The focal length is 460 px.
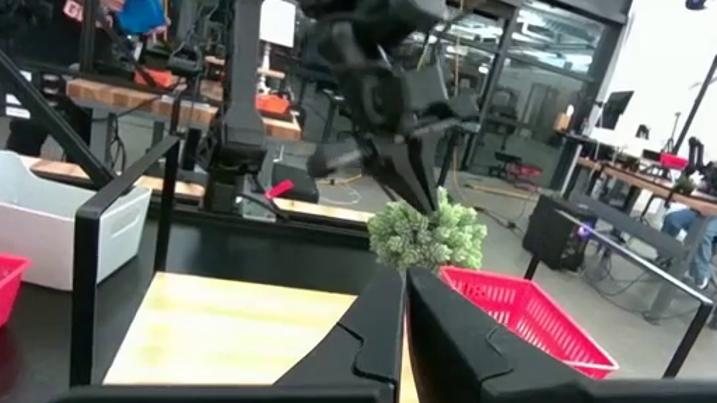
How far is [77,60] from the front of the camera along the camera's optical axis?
68.29 inches

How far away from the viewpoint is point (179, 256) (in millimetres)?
576

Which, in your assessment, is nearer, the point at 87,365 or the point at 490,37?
the point at 87,365

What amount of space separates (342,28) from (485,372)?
42.5cm

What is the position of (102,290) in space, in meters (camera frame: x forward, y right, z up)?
(0.472, -0.260, -0.091)

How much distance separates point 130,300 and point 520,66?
4926 millimetres

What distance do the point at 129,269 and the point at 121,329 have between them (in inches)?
4.68

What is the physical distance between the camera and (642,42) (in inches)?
175.19

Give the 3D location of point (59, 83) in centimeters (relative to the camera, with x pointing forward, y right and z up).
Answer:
(158.1, -100.4, 39.7)

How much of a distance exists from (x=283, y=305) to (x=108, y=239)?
18.8 cm

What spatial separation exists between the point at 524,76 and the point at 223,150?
15.451ft

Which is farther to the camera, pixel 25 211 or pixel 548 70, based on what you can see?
pixel 548 70

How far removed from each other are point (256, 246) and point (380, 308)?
59.8cm

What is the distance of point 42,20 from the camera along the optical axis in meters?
1.67

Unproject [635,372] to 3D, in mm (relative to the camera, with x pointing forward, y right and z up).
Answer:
(2337, 1458, -903)

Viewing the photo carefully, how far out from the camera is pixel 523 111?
4.85 meters

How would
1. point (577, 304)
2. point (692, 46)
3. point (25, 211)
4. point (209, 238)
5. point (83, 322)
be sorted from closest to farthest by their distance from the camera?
point (83, 322) < point (25, 211) < point (209, 238) < point (577, 304) < point (692, 46)

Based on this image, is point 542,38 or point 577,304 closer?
point 577,304

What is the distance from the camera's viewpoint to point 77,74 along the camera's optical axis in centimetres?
163.2

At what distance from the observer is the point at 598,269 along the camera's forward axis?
3.57 metres

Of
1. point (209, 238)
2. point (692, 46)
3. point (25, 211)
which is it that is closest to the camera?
point (25, 211)

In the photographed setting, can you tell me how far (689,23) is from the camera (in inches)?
162.13

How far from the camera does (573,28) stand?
15.313 feet
